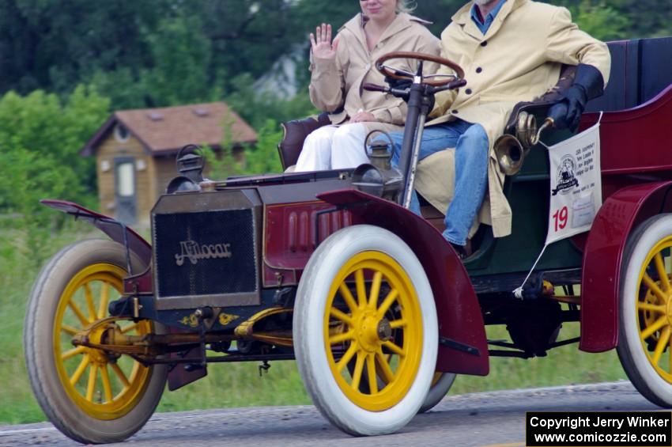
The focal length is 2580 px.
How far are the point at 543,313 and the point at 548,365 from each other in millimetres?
6099

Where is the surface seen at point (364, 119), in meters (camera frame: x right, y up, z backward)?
(0.14, 0.51, -12.63)

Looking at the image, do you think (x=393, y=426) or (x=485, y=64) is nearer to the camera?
(x=393, y=426)

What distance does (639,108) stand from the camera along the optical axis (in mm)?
12875

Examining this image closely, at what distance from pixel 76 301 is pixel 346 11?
209 ft

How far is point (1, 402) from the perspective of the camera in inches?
655

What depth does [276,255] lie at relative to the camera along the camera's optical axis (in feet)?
36.2

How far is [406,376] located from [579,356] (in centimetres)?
938

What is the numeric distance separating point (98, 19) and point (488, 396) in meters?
65.5

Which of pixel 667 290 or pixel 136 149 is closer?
pixel 667 290

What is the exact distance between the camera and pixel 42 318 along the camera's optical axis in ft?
36.0

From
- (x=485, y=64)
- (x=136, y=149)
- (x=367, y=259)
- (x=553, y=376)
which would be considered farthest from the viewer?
(x=136, y=149)

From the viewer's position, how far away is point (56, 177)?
1629 inches

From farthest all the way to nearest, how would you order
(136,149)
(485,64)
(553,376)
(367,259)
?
(136,149) > (553,376) > (485,64) > (367,259)

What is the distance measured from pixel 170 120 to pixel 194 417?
59.8m

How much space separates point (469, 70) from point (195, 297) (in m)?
2.52

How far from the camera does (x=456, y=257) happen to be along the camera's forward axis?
36.8ft

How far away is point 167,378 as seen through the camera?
12430 millimetres

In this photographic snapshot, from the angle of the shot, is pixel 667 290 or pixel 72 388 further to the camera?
pixel 667 290

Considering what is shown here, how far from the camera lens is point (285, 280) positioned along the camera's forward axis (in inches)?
429

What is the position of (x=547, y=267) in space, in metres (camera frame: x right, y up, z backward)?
(1.04, -0.22, -12.73)

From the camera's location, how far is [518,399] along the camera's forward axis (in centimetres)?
1483

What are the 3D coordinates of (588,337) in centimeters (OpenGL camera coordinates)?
(122, -55, -1241)
